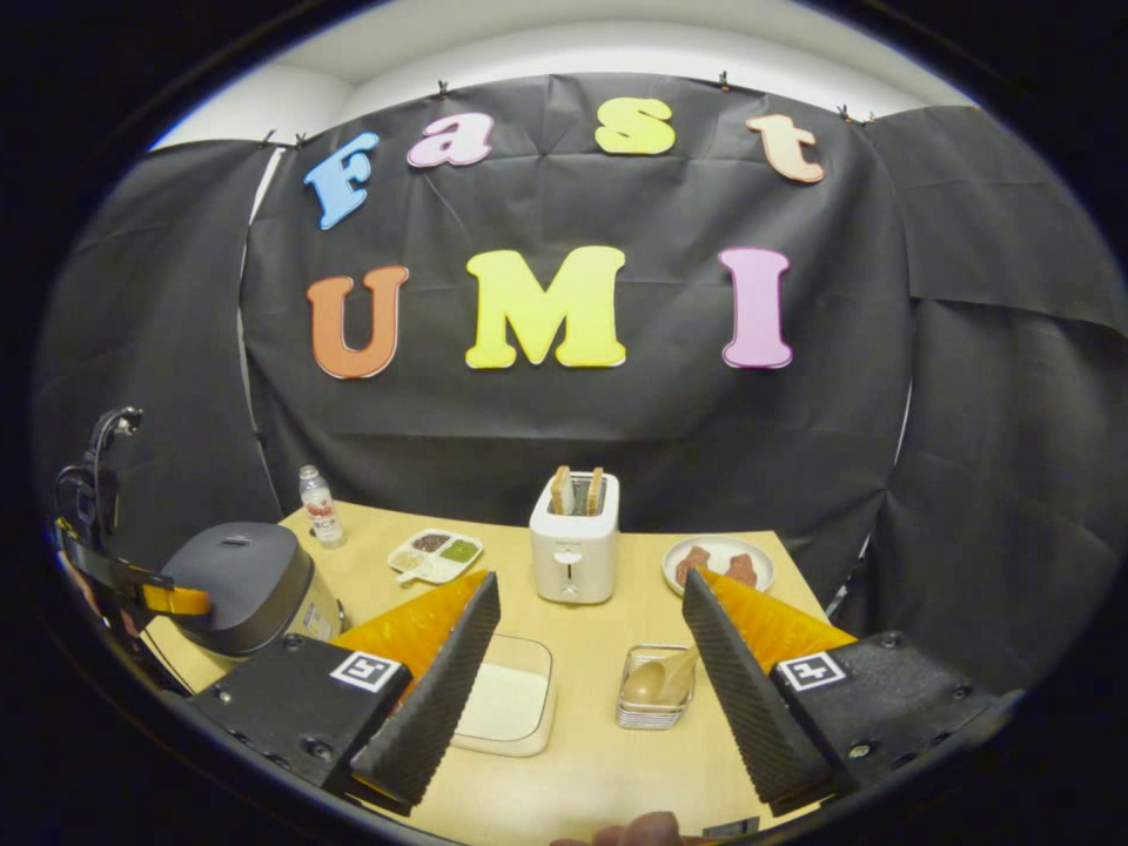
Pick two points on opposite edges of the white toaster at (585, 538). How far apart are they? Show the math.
True span ~ 12.6 cm
Endpoints: (531, 538), (617, 538)
Span in the image = 617 - 531 = 86 px
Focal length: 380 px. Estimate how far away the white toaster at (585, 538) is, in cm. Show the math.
Distance from the camera = focal length * true span / span in the image = 380 * 12.6 / 86 = 55.7 cm
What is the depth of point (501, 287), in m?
0.836
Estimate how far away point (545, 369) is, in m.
0.884
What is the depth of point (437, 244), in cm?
77.8
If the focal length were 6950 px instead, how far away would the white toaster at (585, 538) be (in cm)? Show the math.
Distance from the camera = focal length * true span / span in the image = 6950 * 12.6 / 86 = 1018.3 cm
